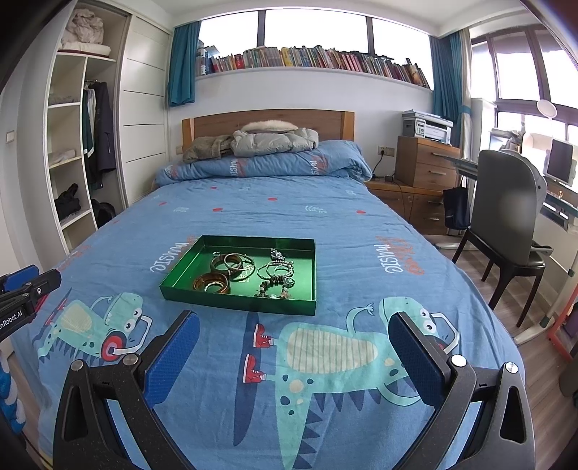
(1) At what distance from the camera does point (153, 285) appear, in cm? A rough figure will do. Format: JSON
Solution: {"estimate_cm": 42}
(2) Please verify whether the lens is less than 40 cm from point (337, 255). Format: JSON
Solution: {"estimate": false}
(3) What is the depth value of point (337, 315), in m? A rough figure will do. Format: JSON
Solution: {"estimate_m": 0.37}
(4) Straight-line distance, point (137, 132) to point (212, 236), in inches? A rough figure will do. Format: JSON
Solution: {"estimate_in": 63}
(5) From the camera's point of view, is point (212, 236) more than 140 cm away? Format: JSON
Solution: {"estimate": false}
